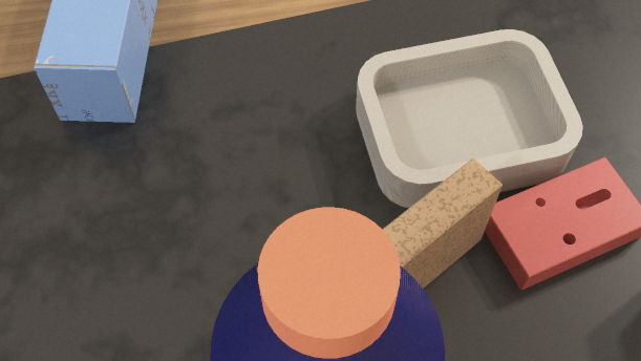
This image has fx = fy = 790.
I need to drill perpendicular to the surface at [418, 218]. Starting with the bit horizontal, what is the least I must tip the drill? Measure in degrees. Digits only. 90
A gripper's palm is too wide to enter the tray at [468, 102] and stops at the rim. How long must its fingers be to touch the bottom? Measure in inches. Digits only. 0.6
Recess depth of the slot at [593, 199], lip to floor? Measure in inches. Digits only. 0.3
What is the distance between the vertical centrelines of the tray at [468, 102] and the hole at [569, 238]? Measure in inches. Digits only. 3.0
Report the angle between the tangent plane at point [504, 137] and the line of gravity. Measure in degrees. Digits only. 90
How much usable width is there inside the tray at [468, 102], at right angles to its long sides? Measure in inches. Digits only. 2.4
